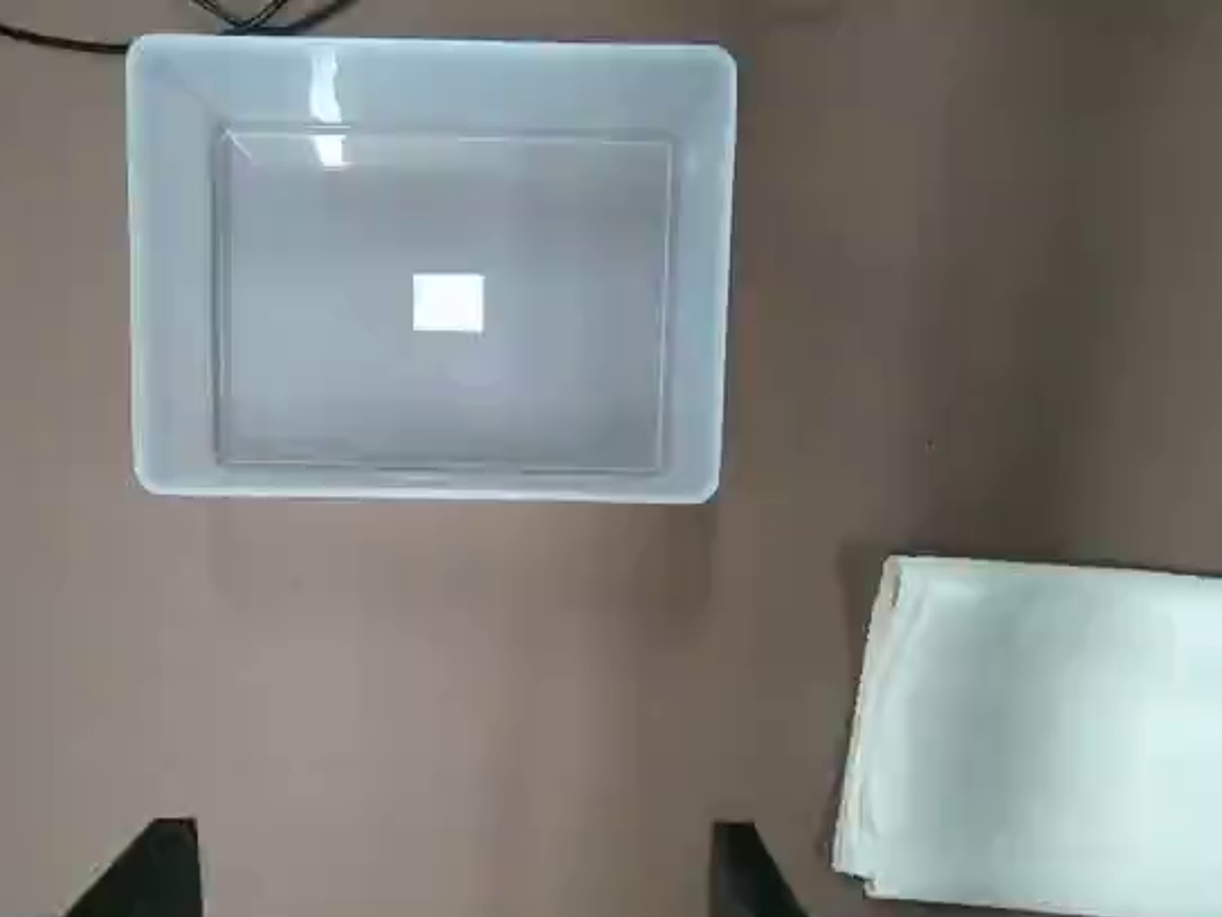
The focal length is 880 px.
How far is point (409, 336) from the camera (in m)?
0.570
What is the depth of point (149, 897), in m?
0.122
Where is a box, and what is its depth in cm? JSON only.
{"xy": [432, 268], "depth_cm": 56.5}
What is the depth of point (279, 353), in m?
0.572
